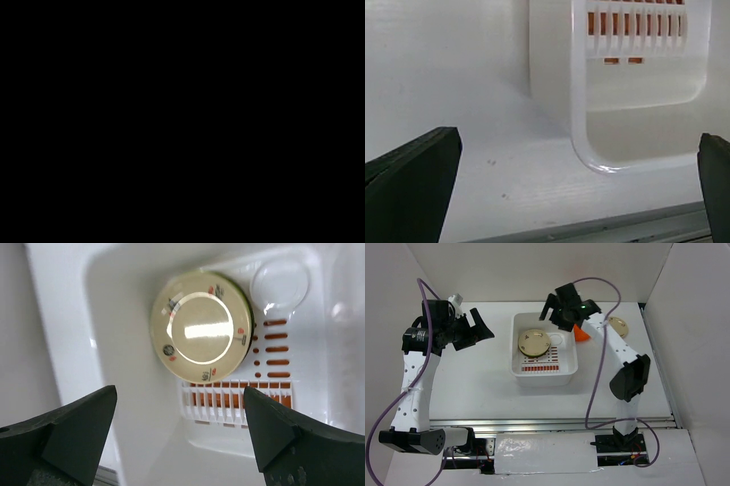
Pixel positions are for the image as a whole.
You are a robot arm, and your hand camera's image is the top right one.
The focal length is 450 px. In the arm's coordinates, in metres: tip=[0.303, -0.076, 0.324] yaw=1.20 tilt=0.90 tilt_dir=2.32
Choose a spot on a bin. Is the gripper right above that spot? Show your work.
Bin: at (554, 41)
Where the gripper would land: (428, 77)
Offset right in the picture: about 0.077 m
Offset up in the picture: about 0.034 m
Picture right, in the arm's axes = (cos(yaw), sin(yaw)) = (cos(1.20), sin(1.20)) = (0.362, 0.932)
Picture up, in the arm's axes = (-sin(yaw), cos(yaw)) = (-0.932, 0.362)
Move = offset right * picture right + offset up * picture up = 0.077 * (0.362, 0.932) + 0.034 * (-0.932, 0.362) = (-0.004, 0.084) m
Goal = tip + move = (0.303, -0.076) + (-0.004, 0.084) = (0.299, 0.008) m
Length of the move = sqrt((-0.004)^2 + 0.084^2) = 0.084 m
Lined up (within 0.02 m)? 0.084 >= 0.02, so no
